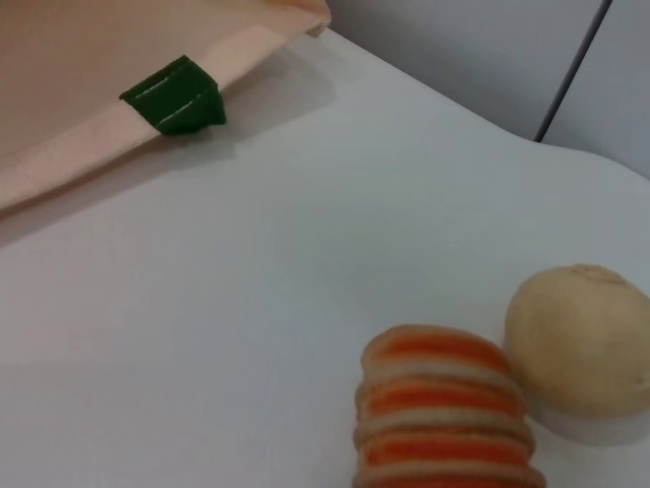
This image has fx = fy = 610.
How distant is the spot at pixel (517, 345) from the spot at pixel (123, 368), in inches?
5.7 in

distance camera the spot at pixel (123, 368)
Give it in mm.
230 mm

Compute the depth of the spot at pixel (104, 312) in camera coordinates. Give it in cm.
24.4 cm

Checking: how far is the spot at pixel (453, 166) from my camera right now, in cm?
32.6 cm

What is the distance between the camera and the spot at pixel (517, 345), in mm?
223 mm

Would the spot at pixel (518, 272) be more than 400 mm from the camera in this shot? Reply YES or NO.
NO

